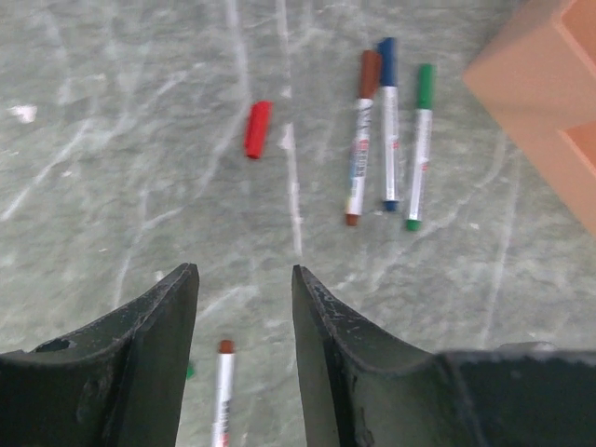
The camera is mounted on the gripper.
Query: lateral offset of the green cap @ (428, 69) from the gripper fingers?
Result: Estimate: 14.3 centimeters right.
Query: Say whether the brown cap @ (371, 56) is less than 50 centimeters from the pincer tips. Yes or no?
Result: yes
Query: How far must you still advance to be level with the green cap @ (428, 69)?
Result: Something like 23.1 centimeters.
